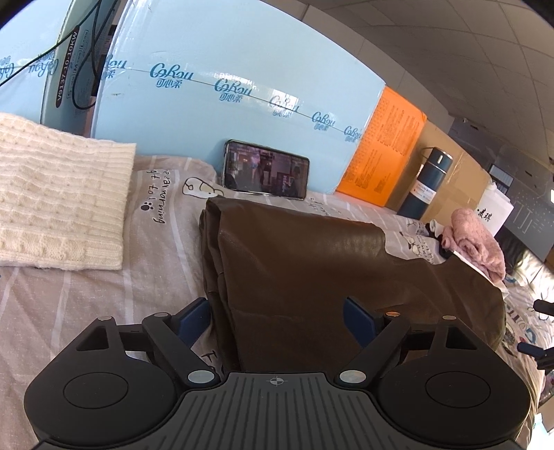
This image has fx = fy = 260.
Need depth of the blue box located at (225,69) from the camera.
about 264 mm

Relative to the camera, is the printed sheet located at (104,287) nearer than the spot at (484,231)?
yes

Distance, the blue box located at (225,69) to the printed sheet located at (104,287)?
about 274 mm

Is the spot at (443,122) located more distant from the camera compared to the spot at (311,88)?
yes

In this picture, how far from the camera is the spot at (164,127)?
about 275 mm

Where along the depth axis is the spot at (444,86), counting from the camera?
about 3151 mm

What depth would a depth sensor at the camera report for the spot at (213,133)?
about 312 mm

